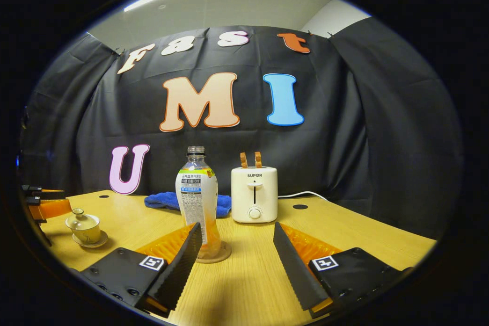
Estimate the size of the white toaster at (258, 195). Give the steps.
True size ≈ 12.8 cm
Edges: (231, 195), (277, 195)
Size in the image = 277 - 231 = 46 px
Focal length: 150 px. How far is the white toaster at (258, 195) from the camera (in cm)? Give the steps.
Depth = focal length * true size / size in the image = 150 * 12.8 / 46 = 41.7 cm
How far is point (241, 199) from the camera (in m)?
0.398
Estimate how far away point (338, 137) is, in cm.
62.7
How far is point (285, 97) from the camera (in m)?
0.648
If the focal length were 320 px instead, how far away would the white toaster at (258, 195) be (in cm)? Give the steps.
Depth = focal length * true size / size in the image = 320 * 12.8 / 46 = 89.0 cm
